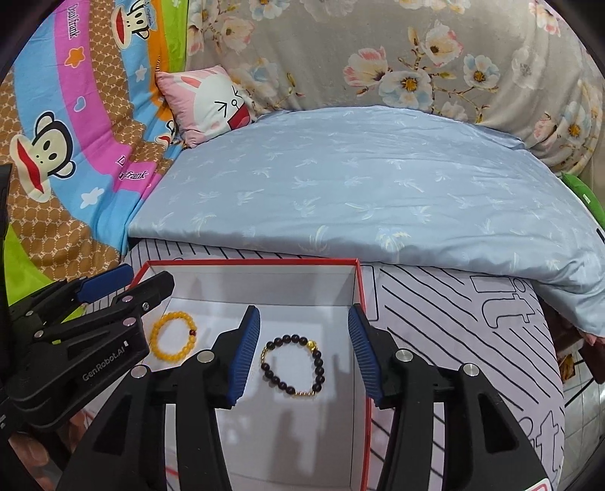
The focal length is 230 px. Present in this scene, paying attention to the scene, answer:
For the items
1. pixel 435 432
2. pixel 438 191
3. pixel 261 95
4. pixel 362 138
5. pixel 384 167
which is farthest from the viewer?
pixel 261 95

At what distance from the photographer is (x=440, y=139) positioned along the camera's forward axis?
0.557m

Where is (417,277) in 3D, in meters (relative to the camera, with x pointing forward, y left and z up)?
(0.246, -0.130, -0.027)

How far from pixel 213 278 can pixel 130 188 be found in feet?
1.257

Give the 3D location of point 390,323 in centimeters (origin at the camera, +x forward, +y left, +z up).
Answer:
(20.9, -8.3, -6.7)

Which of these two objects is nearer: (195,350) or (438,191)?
(195,350)

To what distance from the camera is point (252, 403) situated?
16.5 cm

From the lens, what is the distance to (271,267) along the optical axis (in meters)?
0.208

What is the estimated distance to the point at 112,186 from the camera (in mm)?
384

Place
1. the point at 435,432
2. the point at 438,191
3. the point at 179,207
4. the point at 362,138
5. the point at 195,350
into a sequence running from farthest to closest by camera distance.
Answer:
the point at 362,138
the point at 179,207
the point at 438,191
the point at 195,350
the point at 435,432

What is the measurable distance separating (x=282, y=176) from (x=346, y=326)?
290mm

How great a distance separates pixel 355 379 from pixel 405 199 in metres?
0.256

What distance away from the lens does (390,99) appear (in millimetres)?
748

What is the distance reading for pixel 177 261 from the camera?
0.218m

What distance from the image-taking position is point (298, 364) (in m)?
0.191

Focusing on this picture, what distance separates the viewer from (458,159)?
0.444m

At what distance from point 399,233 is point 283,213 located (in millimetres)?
153

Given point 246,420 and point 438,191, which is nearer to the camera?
point 246,420

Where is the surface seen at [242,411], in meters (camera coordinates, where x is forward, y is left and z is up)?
(0.160, 0.051, -0.131)

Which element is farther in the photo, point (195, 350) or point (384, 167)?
point (384, 167)

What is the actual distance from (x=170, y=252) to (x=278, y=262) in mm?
229

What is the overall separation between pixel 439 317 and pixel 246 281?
198mm

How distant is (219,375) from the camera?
71 millimetres
